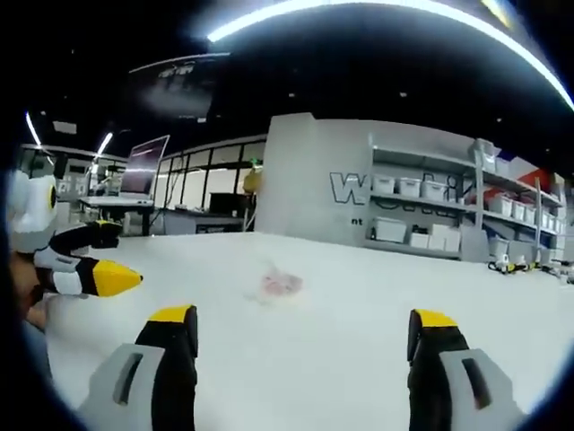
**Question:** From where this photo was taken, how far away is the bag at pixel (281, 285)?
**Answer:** 360 mm.

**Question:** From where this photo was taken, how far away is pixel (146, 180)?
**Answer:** 496 mm.

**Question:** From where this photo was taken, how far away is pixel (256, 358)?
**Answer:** 148 mm.

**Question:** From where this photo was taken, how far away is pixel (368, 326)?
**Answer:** 227 mm.

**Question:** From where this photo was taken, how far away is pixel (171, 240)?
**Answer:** 592 mm.

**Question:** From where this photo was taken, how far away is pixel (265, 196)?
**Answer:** 3018 mm.

